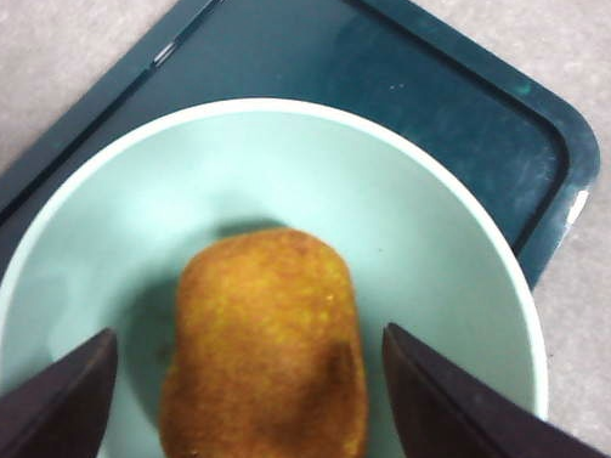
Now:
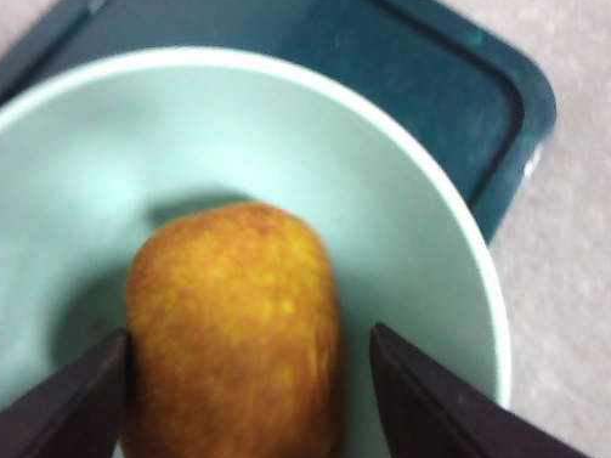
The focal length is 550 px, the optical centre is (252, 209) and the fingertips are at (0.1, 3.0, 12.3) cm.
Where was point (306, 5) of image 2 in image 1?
[363, 52]
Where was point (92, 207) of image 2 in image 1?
[154, 226]
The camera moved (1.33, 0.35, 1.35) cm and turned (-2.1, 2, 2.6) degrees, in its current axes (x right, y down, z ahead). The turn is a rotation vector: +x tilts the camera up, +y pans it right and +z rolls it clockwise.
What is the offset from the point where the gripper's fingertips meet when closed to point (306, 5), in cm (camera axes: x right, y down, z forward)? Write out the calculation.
In image 1: (363, 52)
Lens distortion: small
Without the rotation = (363, 52) rotated by (2.1, -2, -2.6) degrees = (337, 27)
Shift in x = 337 - 306 = 31 px
Pixels from centre = 337 - 252 = 85 px
Depth = (focal length * move right - pixels from centre * move ahead) / shift = (550 * 1.33 - 85 * 1.35) / 31 = (731.5 - 114.75) / 31 = 616.75 / 31 = 19.9 cm
Right of the camera = (x - centre x) * depth / focal length = (306 - 252) * 19.9 / 550 = 2.0 cm
Down from the camera = (y - centre y) * depth / focal length = (5 - 209) * 19.9 / 550 = -7.4 cm
Offset = (right, down, depth) - fingertips = (2.0, -7.4, 19.9) - (0.1, 3.0, 12.3) = (1.9, -10.4, 7.6) cm
Would the fingertips close on that exact spot? no
